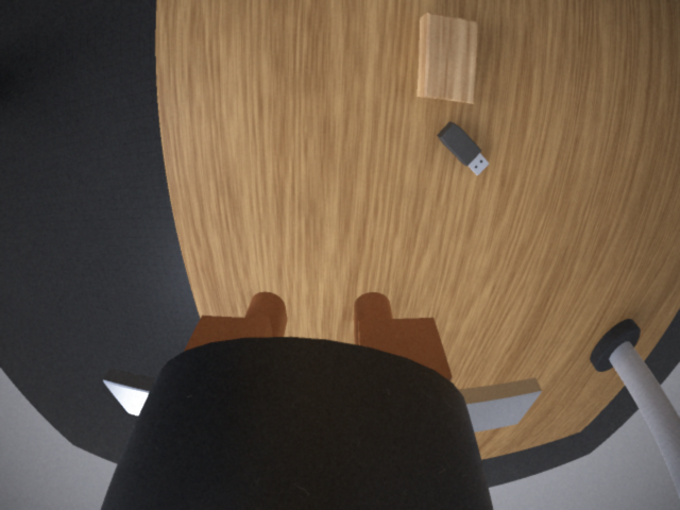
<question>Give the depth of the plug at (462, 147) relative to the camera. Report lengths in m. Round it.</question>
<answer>Looks like 0.17 metres.</answer>
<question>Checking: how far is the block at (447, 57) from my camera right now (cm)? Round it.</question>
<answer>14 centimetres, roughly.</answer>
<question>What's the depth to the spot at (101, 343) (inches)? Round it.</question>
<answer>Roughly 58 inches from the viewpoint.</answer>
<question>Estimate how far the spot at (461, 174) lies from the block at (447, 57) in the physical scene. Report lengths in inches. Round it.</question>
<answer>~3 inches</answer>
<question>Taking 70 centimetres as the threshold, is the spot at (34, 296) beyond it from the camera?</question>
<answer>yes</answer>
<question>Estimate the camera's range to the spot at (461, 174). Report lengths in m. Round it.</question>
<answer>Around 0.19 metres.</answer>
